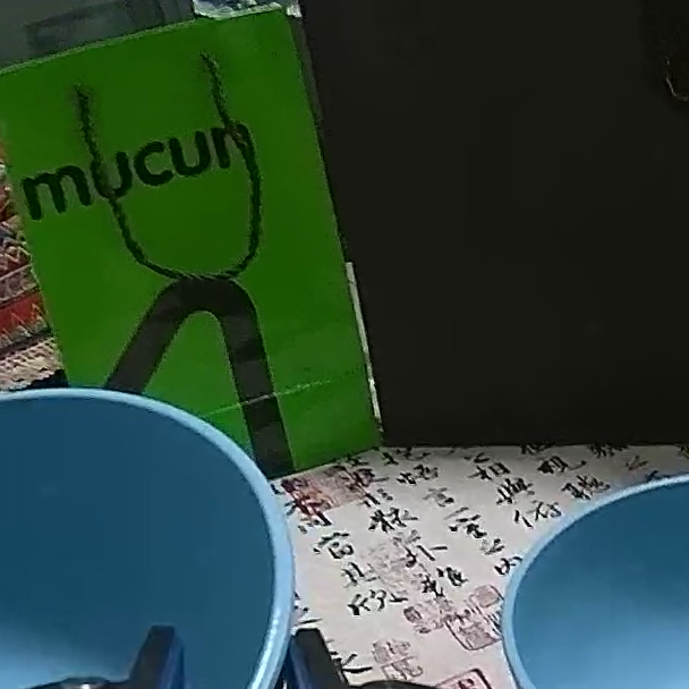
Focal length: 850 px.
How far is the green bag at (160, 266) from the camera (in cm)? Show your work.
Actual span ~ 17.4 cm
Endpoints: (43, 295), (336, 223)
Span in pixels = sqrt((336 - 43)**2 + (295 - 223)**2) = 302 px
Depth = focal length * actual span / span in pixels = 850 * 17.4 / 302 = 49.0 cm
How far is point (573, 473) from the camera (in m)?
0.450
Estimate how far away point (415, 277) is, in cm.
47.4
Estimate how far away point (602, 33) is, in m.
0.362
